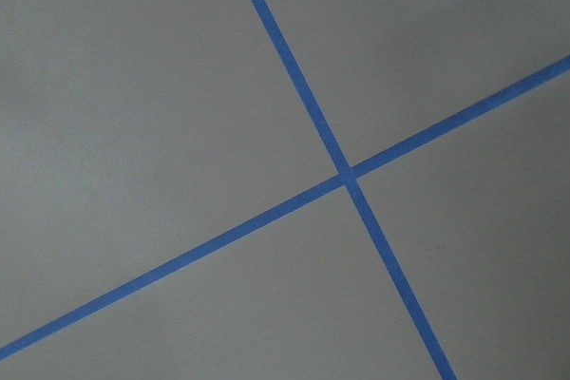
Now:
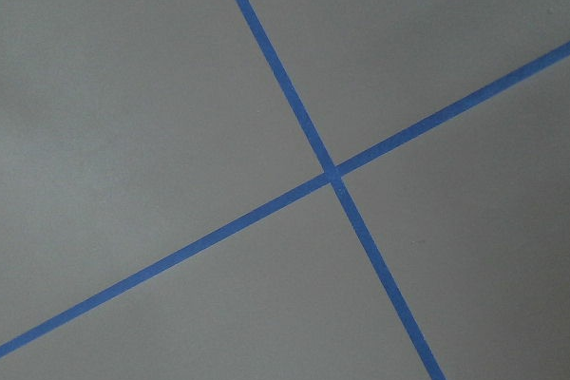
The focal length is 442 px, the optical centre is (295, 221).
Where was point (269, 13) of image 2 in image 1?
[282, 6]
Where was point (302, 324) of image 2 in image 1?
[314, 331]
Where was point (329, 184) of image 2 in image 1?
[343, 186]
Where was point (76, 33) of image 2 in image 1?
[77, 23]
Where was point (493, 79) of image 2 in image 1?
[516, 80]
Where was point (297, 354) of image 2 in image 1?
[309, 362]
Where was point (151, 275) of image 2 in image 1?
[156, 278]
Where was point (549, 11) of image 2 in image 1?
out of view
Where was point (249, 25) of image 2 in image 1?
[261, 18]
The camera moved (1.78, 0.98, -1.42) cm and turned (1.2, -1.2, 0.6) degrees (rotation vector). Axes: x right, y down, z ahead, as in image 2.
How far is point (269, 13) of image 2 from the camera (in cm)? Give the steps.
In image 1: (282, 6)
Lens distortion: small
Corrected for the turn = (282, 6) rotated by (-1.2, 1.2, -0.6) degrees = (289, 18)
Shift in x = 289 − 269 = 20 px
Pixels from centre = 289 − 295 = -6 px
Depth = (focal length × move right − pixels from centre × move ahead) / shift = (442 × 1.78 − (-6) × (-1.42)) / 20 = (786.76 − 8.52) / 20 = 778.24 / 20 = 38.9 cm
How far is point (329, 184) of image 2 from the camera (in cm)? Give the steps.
In image 1: (343, 186)
Lens distortion: small
Corrected for the turn = (343, 186) rotated by (-1.2, 1.2, -0.6) degrees = (352, 195)
Shift in x = 352 − 329 = 23 px
Pixels from centre = 352 − 295 = 57 px
Depth = (focal length × move right − pixels from centre × move ahead) / shift = (442 × 1.78 − 57 × (-1.42)) / 23 = (786.76 − (-80.94)) / 23 = 867.7 / 23 = 37.7 cm
